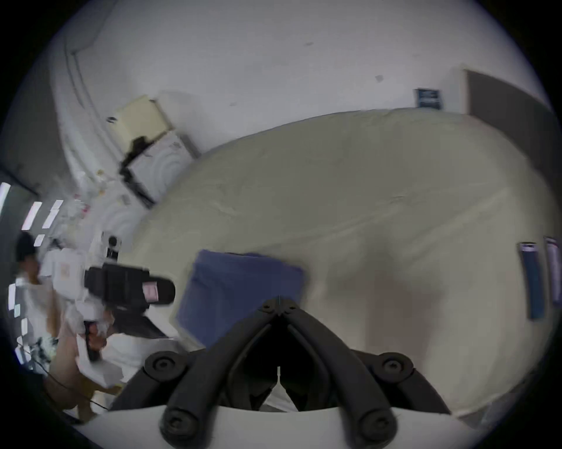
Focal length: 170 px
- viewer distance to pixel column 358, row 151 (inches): 16.1
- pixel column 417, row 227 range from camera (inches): 8.4
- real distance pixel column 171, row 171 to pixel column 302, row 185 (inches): 48.8
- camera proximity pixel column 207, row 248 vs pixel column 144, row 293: pixel column 144, row 293
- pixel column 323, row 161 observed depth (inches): 17.1
